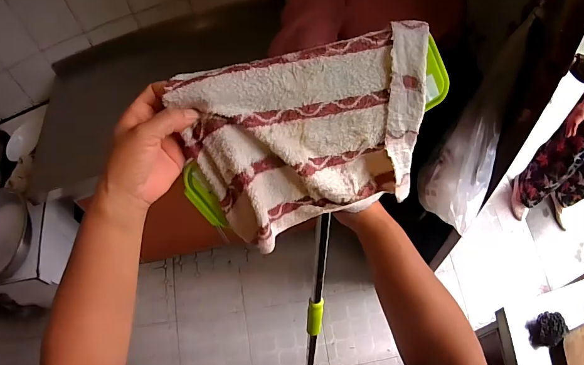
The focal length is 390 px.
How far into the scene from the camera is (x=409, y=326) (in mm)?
380

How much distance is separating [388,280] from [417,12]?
569 mm

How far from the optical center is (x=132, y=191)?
1.024ft

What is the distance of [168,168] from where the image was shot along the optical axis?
1.140 ft

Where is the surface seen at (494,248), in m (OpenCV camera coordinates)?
(0.926, 0.269, 1.562)

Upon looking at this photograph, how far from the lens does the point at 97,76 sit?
4.826 feet

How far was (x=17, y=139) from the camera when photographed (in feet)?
4.061

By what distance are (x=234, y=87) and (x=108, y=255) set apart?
0.608 ft

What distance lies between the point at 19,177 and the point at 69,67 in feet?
1.692

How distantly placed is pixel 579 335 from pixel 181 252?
5.056ft

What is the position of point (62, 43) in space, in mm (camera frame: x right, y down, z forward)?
(-860, -572, 1226)

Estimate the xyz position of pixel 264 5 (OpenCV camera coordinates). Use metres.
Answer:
(-0.123, -0.899, 1.800)

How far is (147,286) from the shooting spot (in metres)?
1.588

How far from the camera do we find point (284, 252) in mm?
1711

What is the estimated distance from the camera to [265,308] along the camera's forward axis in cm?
151.9

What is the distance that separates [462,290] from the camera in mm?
1475
